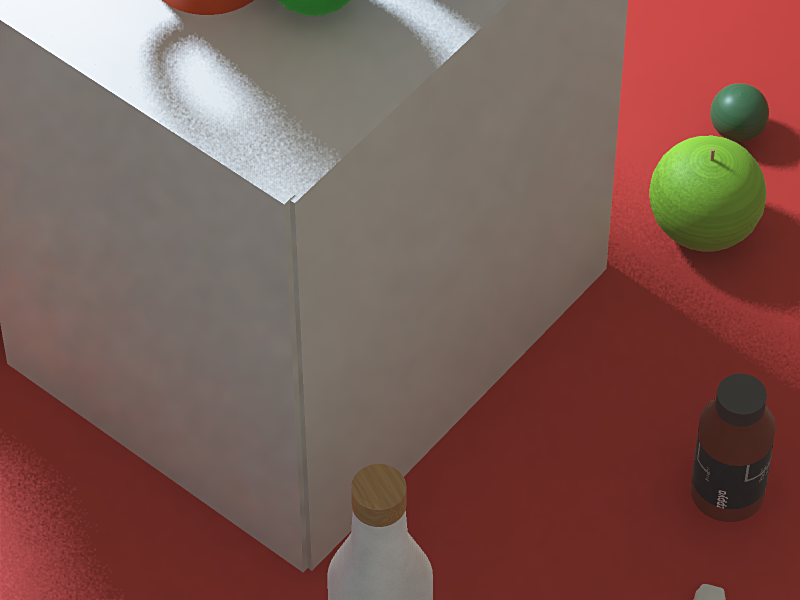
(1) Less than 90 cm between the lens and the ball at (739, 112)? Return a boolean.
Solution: false
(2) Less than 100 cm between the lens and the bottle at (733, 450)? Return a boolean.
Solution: false
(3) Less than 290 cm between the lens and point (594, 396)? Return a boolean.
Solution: true
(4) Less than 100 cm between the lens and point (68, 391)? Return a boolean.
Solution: false
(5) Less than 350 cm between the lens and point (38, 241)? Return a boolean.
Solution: true
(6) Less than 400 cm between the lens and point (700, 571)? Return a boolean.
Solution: true
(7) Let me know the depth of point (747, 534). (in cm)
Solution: 199 cm from the camera.
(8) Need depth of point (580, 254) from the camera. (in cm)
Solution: It's roughly 206 cm from the lens.
